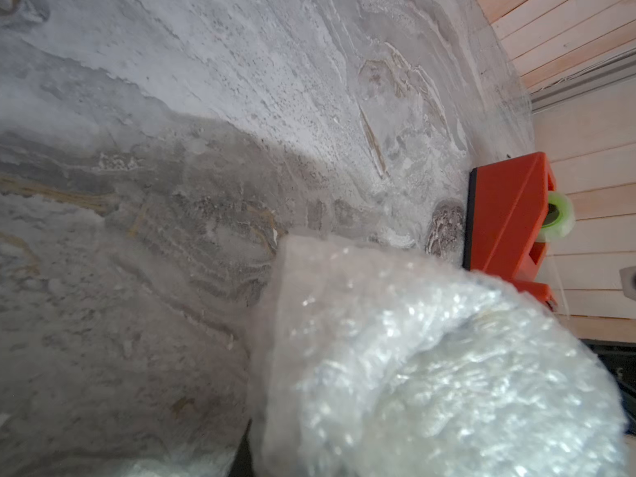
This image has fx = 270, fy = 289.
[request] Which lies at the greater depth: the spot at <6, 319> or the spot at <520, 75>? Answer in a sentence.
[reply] The spot at <520, 75> sits farther back.
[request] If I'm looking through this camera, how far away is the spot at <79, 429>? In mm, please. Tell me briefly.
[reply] Depth: 81 millimeters.
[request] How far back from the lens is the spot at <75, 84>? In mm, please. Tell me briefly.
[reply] Somewhere near 89 millimeters.
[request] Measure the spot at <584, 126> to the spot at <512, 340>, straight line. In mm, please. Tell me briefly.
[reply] Somewhere around 739 millimeters.
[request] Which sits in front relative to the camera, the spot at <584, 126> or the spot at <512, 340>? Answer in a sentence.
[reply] The closer one is the spot at <512, 340>.
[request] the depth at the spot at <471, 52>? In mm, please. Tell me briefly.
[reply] Depth: 380 millimeters.
